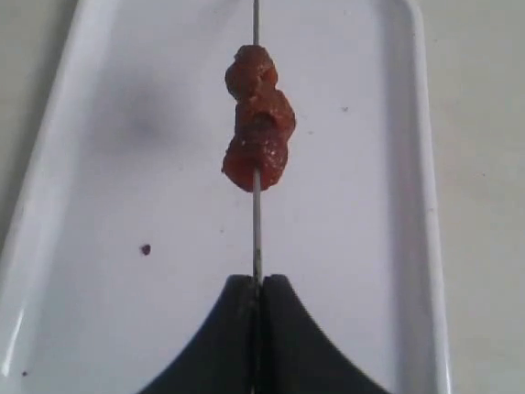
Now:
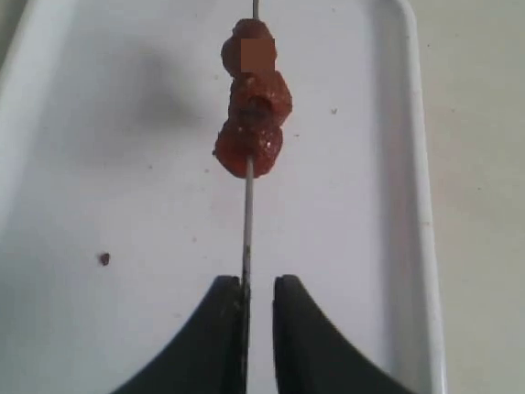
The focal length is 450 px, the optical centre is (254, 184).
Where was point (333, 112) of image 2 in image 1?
[344, 109]
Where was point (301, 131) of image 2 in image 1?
[314, 129]
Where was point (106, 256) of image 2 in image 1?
[148, 247]
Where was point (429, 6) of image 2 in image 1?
[436, 2]
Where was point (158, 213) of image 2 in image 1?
[189, 209]
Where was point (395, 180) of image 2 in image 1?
[402, 171]
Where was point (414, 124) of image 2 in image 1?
[420, 117]
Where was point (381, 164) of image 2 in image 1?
[389, 156]
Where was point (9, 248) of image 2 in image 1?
[67, 243]
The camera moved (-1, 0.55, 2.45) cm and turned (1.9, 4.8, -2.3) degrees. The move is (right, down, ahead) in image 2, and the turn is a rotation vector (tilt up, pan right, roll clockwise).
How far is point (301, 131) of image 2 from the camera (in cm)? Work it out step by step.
Same point in image 1: (314, 129)
Lens distortion: small
Without the rotation = (314, 129) rotated by (-1.9, -4.8, 2.3) degrees = (278, 146)
Disparity in x = 278 - 301 = -23 px
Pixels from centre = 278 - 254 = 24 px
Depth = (focal length × move right - pixels from centre × move ahead) / disparity = (450 × (-1) - 24 × 2.45) / (-23) = (-450 - 58.8) / (-23) = -508.8 / (-23) = 22.1 cm
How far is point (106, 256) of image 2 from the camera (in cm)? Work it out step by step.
Same point in image 1: (148, 247)
Lens distortion: small
Without the rotation = (148, 247) rotated by (-1.9, -4.8, 2.3) degrees = (104, 259)
Disparity in y = 259 - 256 = 3 px, too small to triangulate
Depth ≈ 18.2 cm
